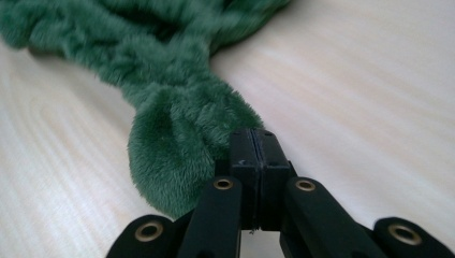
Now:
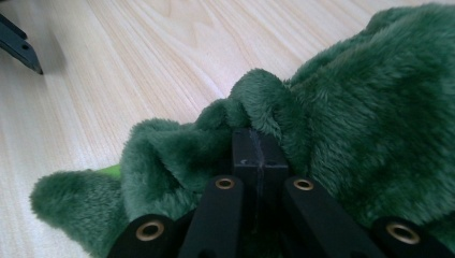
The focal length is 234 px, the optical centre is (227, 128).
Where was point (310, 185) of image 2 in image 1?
on the gripper
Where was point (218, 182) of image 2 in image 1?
on the gripper
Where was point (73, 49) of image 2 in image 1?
out of view
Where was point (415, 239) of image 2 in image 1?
on the gripper
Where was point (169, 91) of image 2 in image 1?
out of view
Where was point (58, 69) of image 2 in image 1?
out of view
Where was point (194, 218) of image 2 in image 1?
on the gripper
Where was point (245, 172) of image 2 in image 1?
on the gripper
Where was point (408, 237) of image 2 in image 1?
on the gripper
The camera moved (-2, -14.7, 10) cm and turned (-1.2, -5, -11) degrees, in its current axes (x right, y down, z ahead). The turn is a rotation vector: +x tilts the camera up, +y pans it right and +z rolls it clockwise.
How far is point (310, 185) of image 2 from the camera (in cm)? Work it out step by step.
Match in image 1: it moves with the camera, so can't triangulate
Depth ≈ 6.8 cm
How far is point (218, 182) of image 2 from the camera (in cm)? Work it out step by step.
Match in image 1: it moves with the camera, so can't triangulate
Depth ≈ 7.0 cm
